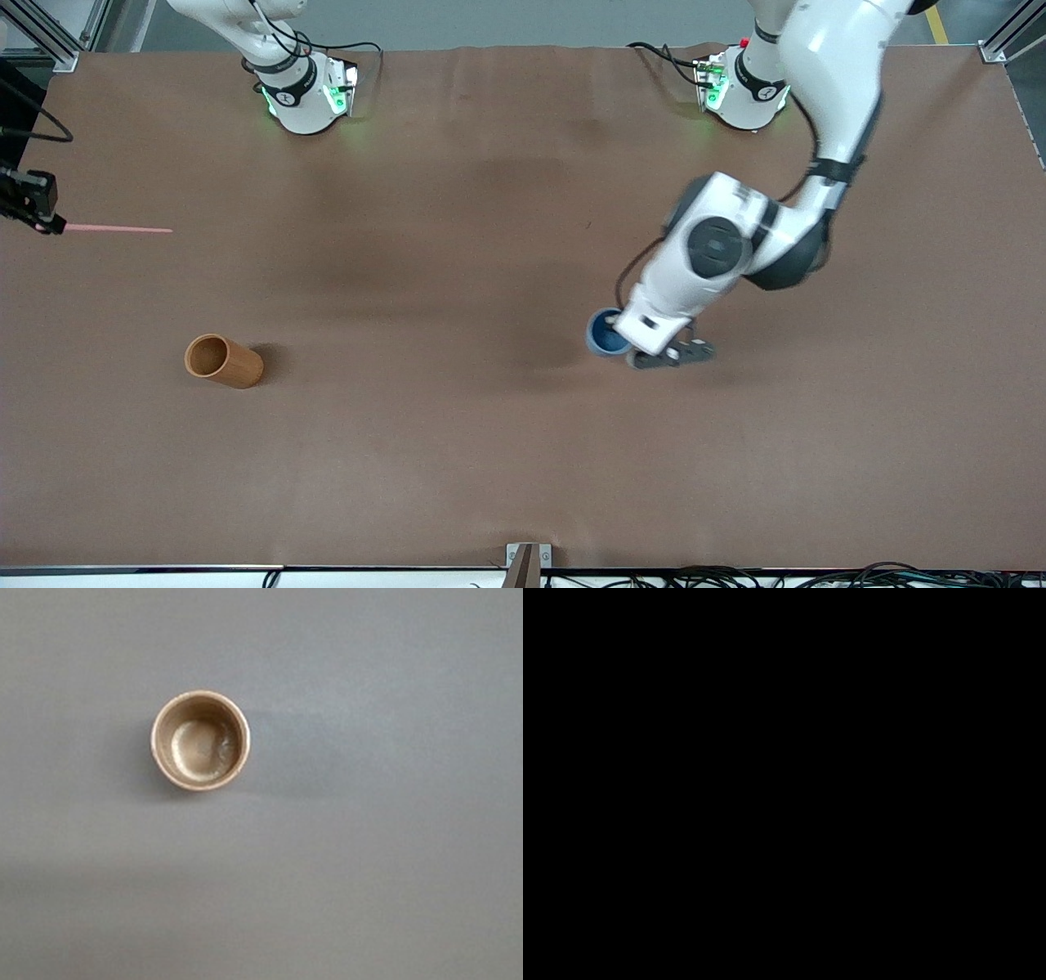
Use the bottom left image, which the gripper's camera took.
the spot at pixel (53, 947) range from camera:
24 inches
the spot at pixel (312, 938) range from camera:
25 inches
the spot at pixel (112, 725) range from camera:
24 inches
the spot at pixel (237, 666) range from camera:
24 inches
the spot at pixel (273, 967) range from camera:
25 inches
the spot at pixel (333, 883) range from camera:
25 inches
